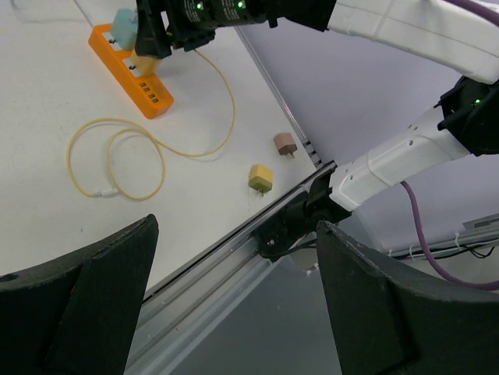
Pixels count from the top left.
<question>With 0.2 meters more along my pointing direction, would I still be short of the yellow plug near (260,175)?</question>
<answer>yes</answer>
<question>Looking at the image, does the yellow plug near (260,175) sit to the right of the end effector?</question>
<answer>yes</answer>
